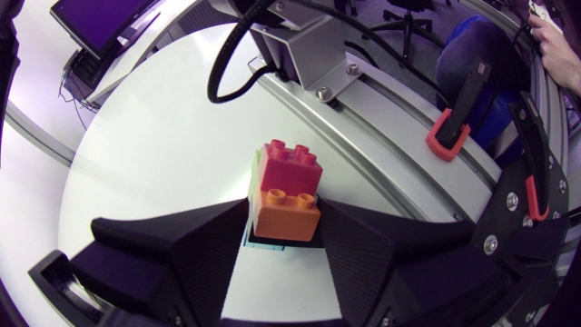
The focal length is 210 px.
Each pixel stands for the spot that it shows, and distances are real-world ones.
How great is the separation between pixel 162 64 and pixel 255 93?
0.34 m

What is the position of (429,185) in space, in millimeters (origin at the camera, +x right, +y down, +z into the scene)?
(105, 27, 116)

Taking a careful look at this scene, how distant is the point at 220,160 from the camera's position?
22.6 cm

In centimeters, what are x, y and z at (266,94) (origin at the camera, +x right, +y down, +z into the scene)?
(-1.8, -6.7, 25.0)

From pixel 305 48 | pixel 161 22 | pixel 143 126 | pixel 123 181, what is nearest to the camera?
pixel 305 48

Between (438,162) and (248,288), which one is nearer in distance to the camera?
(438,162)

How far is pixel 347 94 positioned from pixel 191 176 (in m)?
0.19

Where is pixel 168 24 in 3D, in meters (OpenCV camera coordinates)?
(-0.465, -0.508, 0.650)

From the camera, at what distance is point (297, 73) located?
0.528 ft

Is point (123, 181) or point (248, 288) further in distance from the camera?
point (123, 181)

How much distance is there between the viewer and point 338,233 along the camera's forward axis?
9.6 cm

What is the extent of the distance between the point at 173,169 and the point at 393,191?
249 millimetres

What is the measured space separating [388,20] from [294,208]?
5.636 feet

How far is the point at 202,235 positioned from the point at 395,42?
1.52 metres

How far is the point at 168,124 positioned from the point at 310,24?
262mm

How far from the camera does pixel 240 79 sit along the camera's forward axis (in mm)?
281

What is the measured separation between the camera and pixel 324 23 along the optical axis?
0.14m

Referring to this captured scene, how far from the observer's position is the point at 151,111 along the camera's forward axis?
33.6cm

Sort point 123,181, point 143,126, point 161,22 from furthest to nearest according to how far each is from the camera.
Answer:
1. point 161,22
2. point 143,126
3. point 123,181

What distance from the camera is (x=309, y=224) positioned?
0.12 metres

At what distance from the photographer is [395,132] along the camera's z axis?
13.7cm

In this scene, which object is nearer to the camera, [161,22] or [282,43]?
[282,43]

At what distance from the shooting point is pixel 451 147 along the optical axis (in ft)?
0.35
